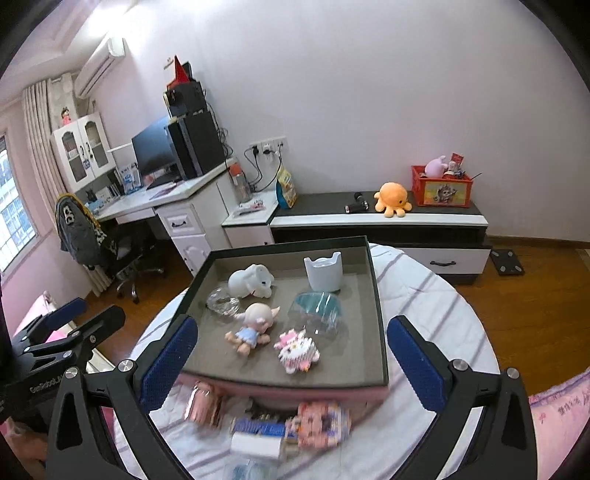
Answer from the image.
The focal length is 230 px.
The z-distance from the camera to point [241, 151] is 137 centimeters.
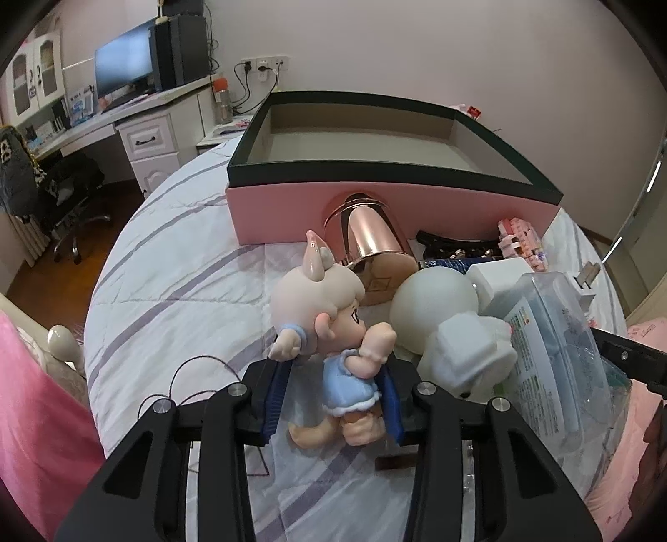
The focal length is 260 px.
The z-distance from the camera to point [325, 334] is 9 centimeters.
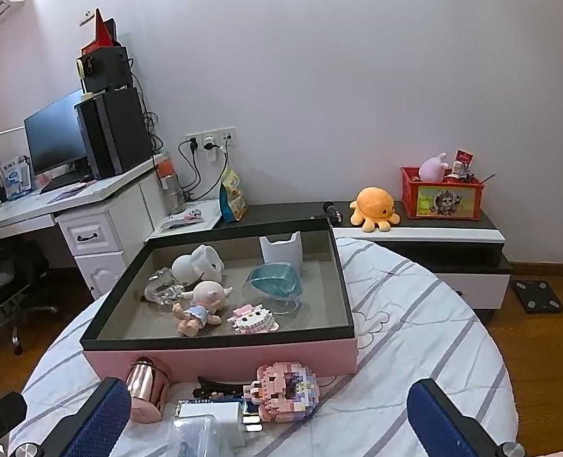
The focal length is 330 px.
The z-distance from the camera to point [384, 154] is 141 centimeters.
